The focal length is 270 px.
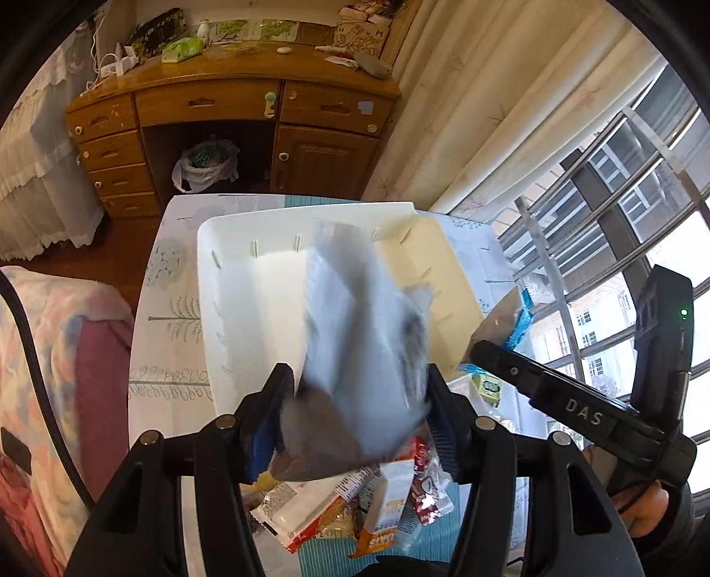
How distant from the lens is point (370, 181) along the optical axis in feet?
2.901

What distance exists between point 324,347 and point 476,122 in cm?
45.1

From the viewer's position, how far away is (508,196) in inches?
17.12

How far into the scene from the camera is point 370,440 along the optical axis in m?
0.083

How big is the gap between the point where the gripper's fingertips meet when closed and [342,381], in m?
0.047

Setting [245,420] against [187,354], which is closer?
[245,420]

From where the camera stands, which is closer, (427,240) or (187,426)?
(187,426)

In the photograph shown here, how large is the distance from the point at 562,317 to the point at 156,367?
27.62 inches

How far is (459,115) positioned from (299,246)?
336mm

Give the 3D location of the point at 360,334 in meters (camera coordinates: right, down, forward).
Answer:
(0.002, 0.011, 0.086)

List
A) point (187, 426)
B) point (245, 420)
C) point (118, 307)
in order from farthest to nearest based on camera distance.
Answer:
1. point (118, 307)
2. point (187, 426)
3. point (245, 420)

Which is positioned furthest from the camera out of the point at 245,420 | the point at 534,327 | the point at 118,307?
the point at 534,327

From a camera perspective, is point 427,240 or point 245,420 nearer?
point 245,420

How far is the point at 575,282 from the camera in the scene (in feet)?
1.399

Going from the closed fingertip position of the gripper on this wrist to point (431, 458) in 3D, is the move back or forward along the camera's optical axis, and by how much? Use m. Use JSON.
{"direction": "forward", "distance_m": 0.144}

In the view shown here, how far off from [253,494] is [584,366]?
0.591 meters

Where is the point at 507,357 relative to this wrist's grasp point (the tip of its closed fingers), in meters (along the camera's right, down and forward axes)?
(0.099, 0.001, 0.022)

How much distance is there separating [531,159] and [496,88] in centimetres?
12.6

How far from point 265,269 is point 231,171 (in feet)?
3.174

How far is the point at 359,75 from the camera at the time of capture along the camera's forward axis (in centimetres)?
63.3

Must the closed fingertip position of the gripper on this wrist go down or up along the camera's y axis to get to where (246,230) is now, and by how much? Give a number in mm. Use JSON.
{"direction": "up", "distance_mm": 122}

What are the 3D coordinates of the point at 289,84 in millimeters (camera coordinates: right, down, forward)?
(-178, -604, 572)

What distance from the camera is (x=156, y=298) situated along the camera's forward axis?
301 mm

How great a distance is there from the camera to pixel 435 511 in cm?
23.4

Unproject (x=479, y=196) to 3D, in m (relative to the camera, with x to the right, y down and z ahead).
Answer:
(0.237, -0.196, 0.448)

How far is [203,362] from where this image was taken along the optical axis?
289mm

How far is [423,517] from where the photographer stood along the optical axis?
0.225m
